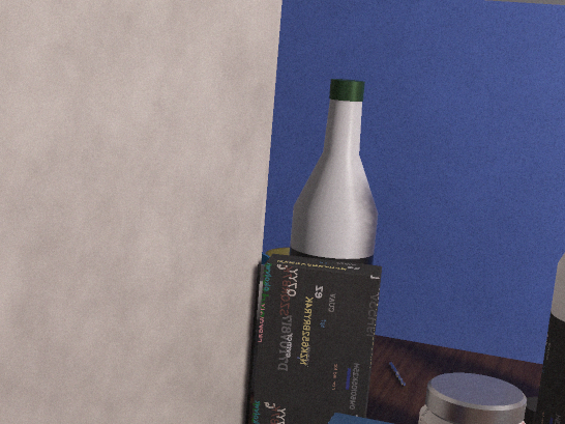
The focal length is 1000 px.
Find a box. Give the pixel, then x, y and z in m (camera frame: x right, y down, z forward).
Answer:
(311,349), at (0.024, 0.110, 0.798)

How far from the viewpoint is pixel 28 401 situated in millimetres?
591

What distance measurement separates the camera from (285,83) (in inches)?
48.26

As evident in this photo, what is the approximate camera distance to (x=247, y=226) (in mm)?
782

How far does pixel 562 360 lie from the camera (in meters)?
0.732

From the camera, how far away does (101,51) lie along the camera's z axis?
1.968 ft

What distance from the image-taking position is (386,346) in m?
1.127

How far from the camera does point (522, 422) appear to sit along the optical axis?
606 millimetres

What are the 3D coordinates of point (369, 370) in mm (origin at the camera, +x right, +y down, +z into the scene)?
(71, 128, 805)

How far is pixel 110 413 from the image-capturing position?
0.664 metres

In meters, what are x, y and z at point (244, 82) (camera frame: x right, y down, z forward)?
(-0.028, -0.096, 0.744)
